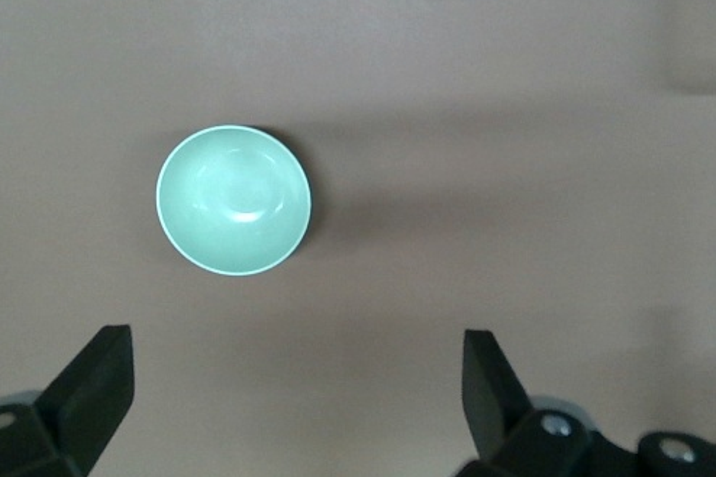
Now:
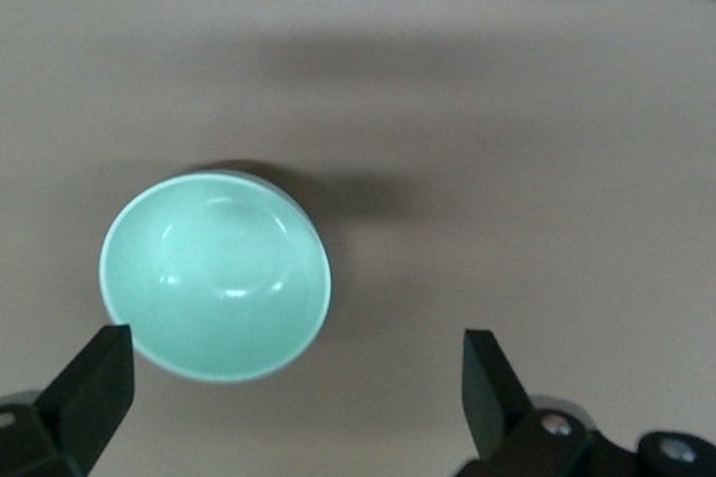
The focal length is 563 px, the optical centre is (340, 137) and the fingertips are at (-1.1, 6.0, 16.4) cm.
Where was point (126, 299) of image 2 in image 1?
[174, 223]
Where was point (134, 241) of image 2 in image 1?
[178, 177]
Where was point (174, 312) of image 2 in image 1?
[206, 230]
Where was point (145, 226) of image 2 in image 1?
[185, 167]
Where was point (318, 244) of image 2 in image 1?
[303, 177]
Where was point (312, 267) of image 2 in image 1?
[299, 194]
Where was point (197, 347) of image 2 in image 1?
[222, 251]
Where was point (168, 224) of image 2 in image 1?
[200, 166]
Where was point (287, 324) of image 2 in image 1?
[282, 231]
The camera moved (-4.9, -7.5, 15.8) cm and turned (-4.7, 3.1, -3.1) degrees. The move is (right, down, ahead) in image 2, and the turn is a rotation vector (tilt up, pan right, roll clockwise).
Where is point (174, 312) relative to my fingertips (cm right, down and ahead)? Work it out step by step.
Match in image 1: (206, 230)
Lens distortion: small
Corrected for the turn = (206, 230) rotated by (4.7, -3.1, 3.1) degrees = (171, 176)
Parallax in y = 176 - 312 = -136 px
Pixels from centre = 176 - 137 = 39 px
Depth = (focal length * move down - pixels from centre * move ahead) / parallax = (563 * (-7.5) - 39 * 15.8) / (-136) = (-4222.5 - 616.2) / (-136) = -4838.7 / (-136) = 35.6 cm
Right of the camera = (x - centre x) * depth / focal length = (174 - 340) * 35.6 / 563 = -10.5 cm
Down from the camera = (y - centre y) * depth / focal length = (312 - 137) * 35.6 / 563 = 11.1 cm
Offset = (right, down, depth) - fingertips = (-10.5, 11.1, 35.6) - (-1.1, 6.0, 16.4) = (-9.4, 5.1, 19.2) cm
Between the fingers? no
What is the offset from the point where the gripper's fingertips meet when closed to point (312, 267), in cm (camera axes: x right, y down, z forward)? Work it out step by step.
Match in image 1: (299, 194)
Lens distortion: small
Corrected for the turn = (299, 194) rotated by (4.7, -3.1, 3.1) degrees = (267, 145)
Parallax in y = 145 - 267 = -122 px
Pixels from centre = 145 - 137 = 8 px
Depth = (focal length * move down - pixels from centre * move ahead) / parallax = (563 * (-7.5) - 8 * 15.8) / (-122) = (-4222.5 - 126.4) / (-122) = -4348.9 / (-122) = 35.6 cm
Right of the camera = (x - centre x) * depth / focal length = (312 - 340) * 35.6 / 563 = -1.8 cm
Down from the camera = (y - centre y) * depth / focal length = (267 - 137) * 35.6 / 563 = 8.2 cm
Offset = (right, down, depth) - fingertips = (-1.8, 8.2, 35.6) - (-1.1, 6.0, 16.4) = (-0.7, 2.2, 19.2) cm
Between the fingers? no
